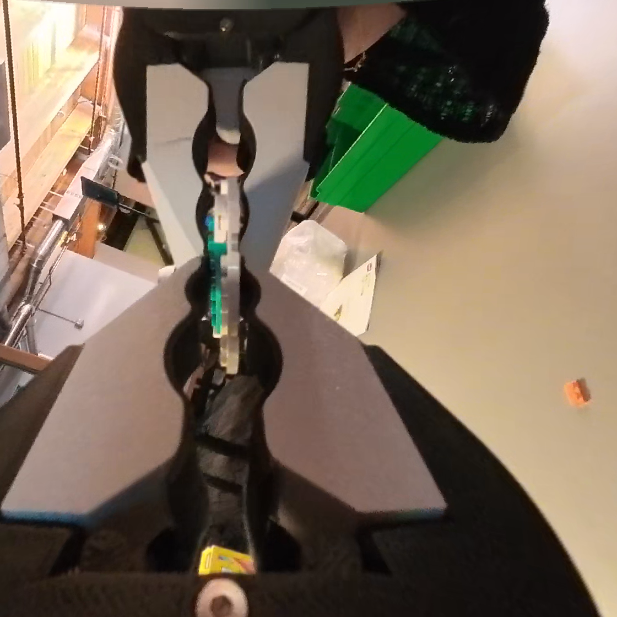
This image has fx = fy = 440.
Say whether the surface at (222, 398) sits closer to the lens than the flat grey lego plate at pixel (229, 264) does. True or false?
=> false
Camera distance of the green bin at pixel (373, 155)?
=> 27.3in
Looking at this photo, is the plastic bag at pixel (310, 252) farther from the camera than the beige table at pixel (556, 178)? True or false?
=> true
what is distance of the sleeve at pixel (459, 86) to the camera
=> 9.6in
1.2in — is the surface at (299, 462) closer than that to the camera? True or false?
=> false
How far is the surface at (187, 58) from me, looking through this camera?
=> 6.8in
Camera-to-surface at (210, 374) range?
=> 106.7in
